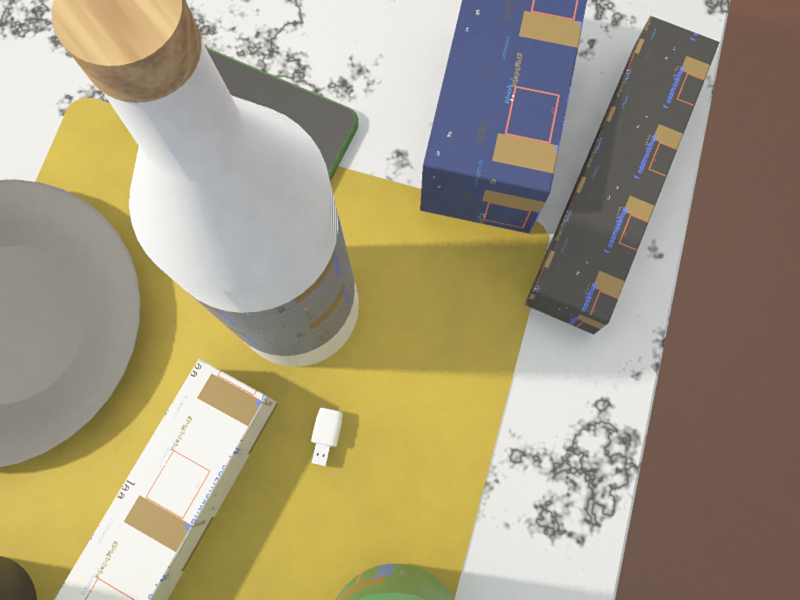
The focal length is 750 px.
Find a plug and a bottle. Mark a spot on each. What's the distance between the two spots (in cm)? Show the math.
Plug: pixel (325, 434), depth ≈ 43.3 cm
Bottle: pixel (219, 182), depth ≈ 23.4 cm
Difference across the image ≈ 11.5 cm
Depth difference = 43.3 − 23.4 = 19.9 cm
Total distance = √(difference across the image² + depth difference²) = √(11.5² + 19.9²) = 23.0 cm
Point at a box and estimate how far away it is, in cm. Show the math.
Position in the image: (622, 177)
Edges: (563, 321), (686, 29)
Span in pixels = √((686 − 563)² + (321 − 29)²) = 317 px
Physical span ≈ 19.9 cm
Depth = focal length × physical span ÷ span in pixels = 750 × 19.9 ÷ 317 = 47.1 cm
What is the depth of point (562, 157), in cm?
48.9
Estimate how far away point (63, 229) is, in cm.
46.5
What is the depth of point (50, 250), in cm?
46.9
